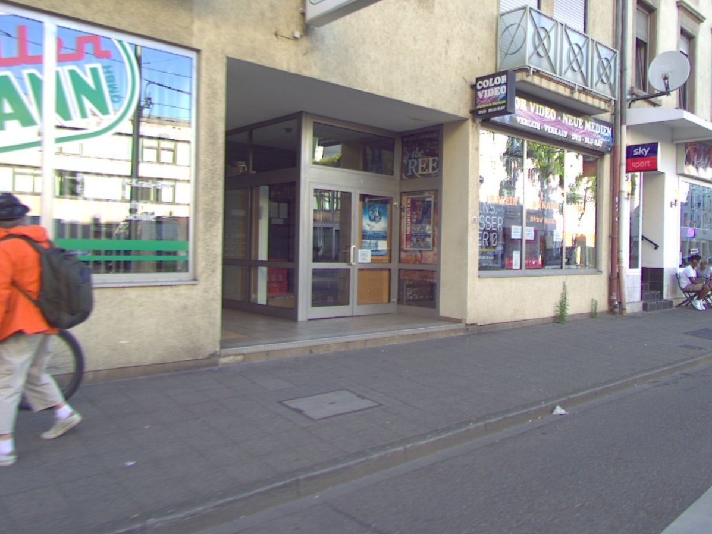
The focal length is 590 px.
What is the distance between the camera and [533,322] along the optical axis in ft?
33.5

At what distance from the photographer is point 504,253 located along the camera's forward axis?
10353mm

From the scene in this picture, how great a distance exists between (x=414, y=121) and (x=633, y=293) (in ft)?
21.7

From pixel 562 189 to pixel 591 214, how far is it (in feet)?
3.54

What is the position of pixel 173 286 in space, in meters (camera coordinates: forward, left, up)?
(5.91, 1.83, -0.19)

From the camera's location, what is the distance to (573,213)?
11793 mm

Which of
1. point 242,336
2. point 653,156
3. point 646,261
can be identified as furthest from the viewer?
point 646,261

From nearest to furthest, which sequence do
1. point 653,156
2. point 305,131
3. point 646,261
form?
point 305,131 < point 653,156 < point 646,261

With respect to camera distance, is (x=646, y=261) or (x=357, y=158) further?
(x=646, y=261)

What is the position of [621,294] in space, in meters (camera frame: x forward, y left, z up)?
(12.33, -5.53, -0.55)

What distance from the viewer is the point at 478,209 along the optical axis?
911 cm

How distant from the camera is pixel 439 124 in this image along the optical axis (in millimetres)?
9409

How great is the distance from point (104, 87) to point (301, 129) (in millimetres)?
3563

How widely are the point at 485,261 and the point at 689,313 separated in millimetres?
5674

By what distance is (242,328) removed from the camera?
756 cm

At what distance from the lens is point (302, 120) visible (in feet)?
28.4

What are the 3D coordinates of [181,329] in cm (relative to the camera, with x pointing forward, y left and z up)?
(595, 176, -60)

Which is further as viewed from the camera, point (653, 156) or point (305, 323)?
point (653, 156)

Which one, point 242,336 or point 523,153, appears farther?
point 523,153

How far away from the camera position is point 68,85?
524cm

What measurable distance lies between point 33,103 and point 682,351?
28.3ft

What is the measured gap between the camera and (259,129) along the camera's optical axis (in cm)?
1029

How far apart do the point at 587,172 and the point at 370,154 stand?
4510 millimetres
